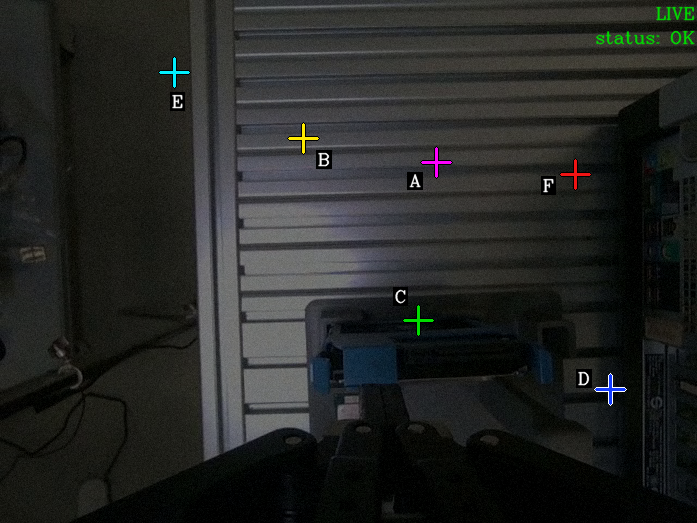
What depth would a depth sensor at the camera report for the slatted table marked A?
36.3 cm
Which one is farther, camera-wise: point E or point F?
point E
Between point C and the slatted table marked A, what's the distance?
13.4 cm
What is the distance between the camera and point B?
36.4 cm
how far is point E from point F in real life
117.2 cm
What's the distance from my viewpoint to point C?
35.0 cm
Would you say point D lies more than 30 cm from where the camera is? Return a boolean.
true
